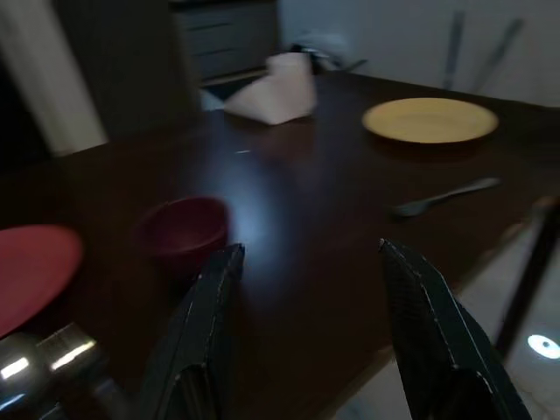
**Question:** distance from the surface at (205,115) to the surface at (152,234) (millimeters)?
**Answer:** 544mm

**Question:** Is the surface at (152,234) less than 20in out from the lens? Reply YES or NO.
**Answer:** YES

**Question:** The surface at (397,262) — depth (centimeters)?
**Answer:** 9.4cm

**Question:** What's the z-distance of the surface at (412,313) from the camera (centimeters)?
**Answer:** 8.2cm

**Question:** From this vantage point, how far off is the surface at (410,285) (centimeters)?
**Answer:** 8.5cm

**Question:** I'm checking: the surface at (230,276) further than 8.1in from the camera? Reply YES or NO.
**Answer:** NO

